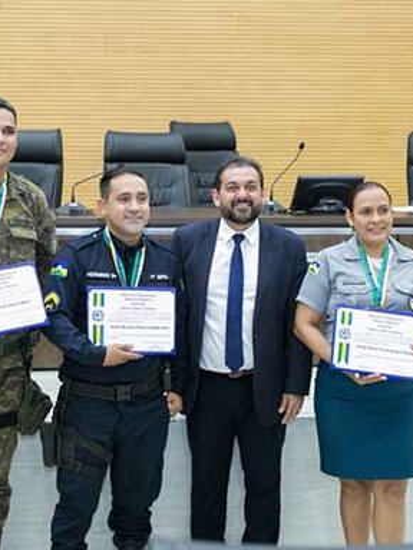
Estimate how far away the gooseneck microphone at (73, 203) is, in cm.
424.2
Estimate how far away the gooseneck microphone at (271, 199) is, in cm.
450.0
